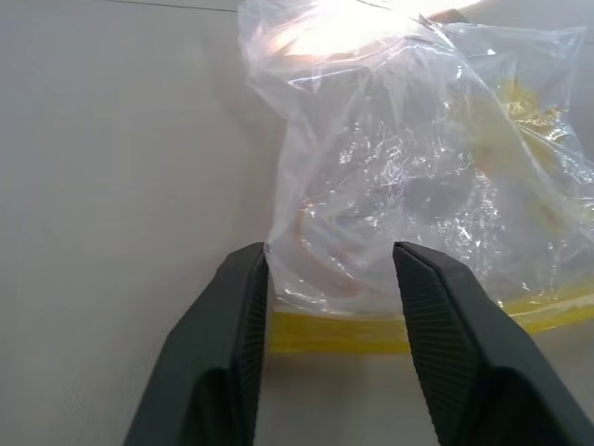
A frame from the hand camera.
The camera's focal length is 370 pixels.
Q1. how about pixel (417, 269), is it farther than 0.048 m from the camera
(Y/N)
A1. Y

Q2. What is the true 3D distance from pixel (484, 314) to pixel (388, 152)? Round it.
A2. 0.08 m

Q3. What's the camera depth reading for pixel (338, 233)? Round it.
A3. 0.11 m

